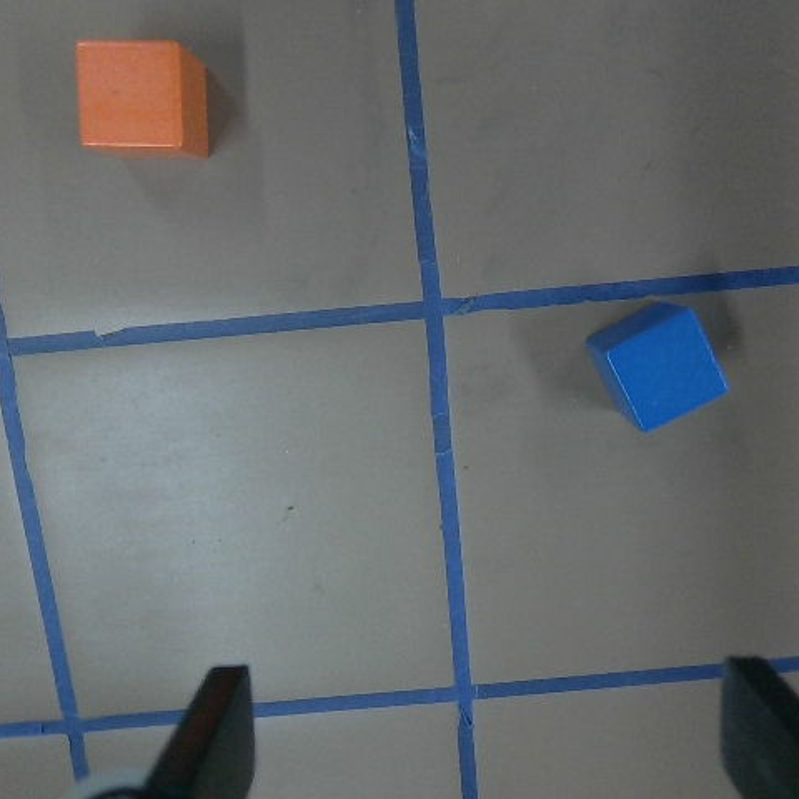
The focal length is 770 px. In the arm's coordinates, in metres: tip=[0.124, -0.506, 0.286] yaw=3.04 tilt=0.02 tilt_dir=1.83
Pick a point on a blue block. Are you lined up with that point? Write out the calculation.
Blue block: at (656, 362)
Going straight down, the gripper lands at: (443, 434)
Gap right in the picture ≈ 0.106 m
Gap up in the picture ≈ 0.044 m
Picture right, in the arm's axes = (cos(yaw), sin(yaw)) = (cos(3.04), sin(3.04)) = (-0.995, 0.101)
Picture up, in the arm's axes = (-sin(yaw), cos(yaw)) = (-0.101, -0.995)
Move = gap right * picture right + gap up * picture up = 0.106 * (-0.995, 0.101) + 0.044 * (-0.101, -0.995) = (-0.110, -0.033) m
Goal = tip + move = (0.124, -0.506) + (-0.110, -0.033) = (0.014, -0.539) m
Length of the move = sqrt((-0.110)^2 + (-0.033)^2) = 0.115 m
Lined up (within 0.02 m)? 0.115 >= 0.02, so no
